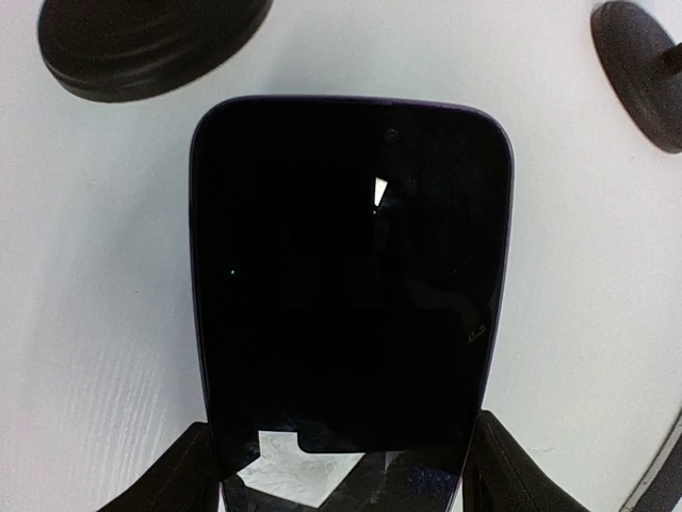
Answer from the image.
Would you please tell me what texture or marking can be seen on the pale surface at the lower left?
It has faint, streaky lines resembling wood grain.
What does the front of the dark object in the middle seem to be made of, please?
It seems to be made of smooth, shiny glass or a similar glossy material.
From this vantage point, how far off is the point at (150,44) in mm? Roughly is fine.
111
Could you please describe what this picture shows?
A glossy black, phone-like object with rounded corners is between dark gripper fingers over a white surface, with two dark rounded objects near the top corners.
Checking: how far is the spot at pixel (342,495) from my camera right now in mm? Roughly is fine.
89
